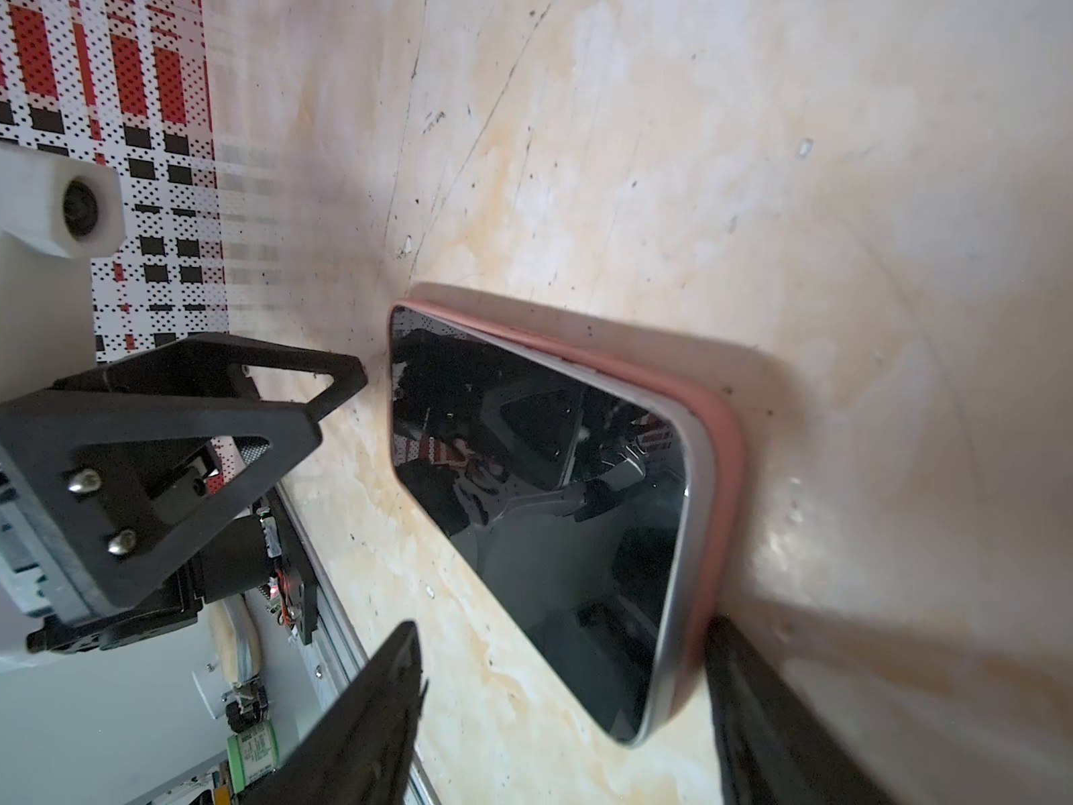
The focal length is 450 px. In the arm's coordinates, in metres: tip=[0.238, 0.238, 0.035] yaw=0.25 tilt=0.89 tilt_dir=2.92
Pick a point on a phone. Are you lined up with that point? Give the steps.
Phone: at (568, 459)
Going straight down, the gripper lands at: (595, 623)
Error right in the picture ≈ -0.008 m
Error up in the picture ≈ 0.035 m
Picture right, in the arm's axes = (cos(yaw), sin(yaw)) = (cos(0.25), sin(0.25)) = (0.969, 0.247)
Picture up, in the arm's axes = (-sin(yaw), cos(yaw)) = (-0.247, 0.969)
Move = error right * picture right + error up * picture up = -0.008 * (0.969, 0.247) + 0.035 * (-0.247, 0.969) = (-0.016, 0.032) m
New position = tip + move = (0.238, 0.238) + (-0.016, 0.032) = (0.222, 0.270) m
Distance to move = sqrt((-0.016)^2 + 0.032^2) = 0.036 m
Lined up (within 0.02 m)? 0.036 >= 0.02, so no
